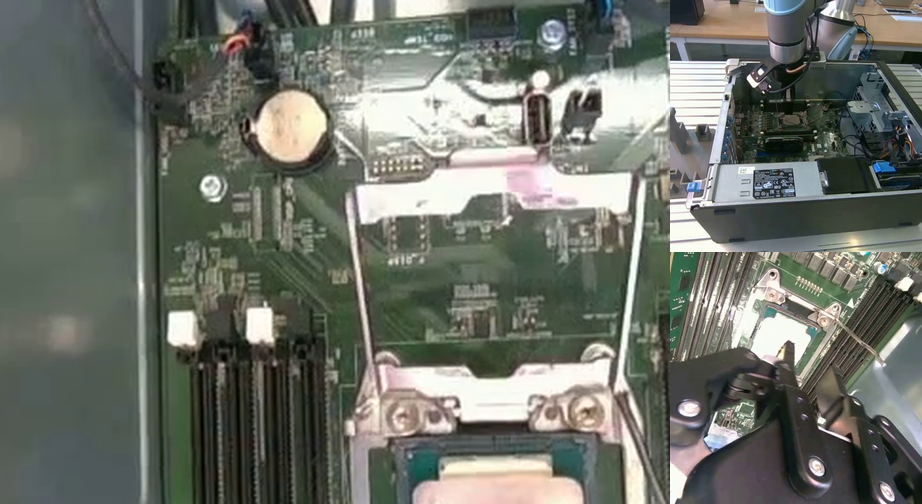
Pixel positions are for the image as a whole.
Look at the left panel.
1. Estimate the camera's range to the point at (203, 463). Tell me briefly.
0.202 m or so.
2. What distance separates the point at (171, 164) from the camera? Tell me briefly.
Estimated at 0.218 m.
3. Seen from the camera, which is farther off, the point at (196, 33) or the point at (127, 81)? Answer in a sentence.
That would be the point at (196, 33).
4. Estimate how far the point at (318, 411) lies from the point at (137, 320) in the physical scene. Tell me briefly.
roughly 0.054 m
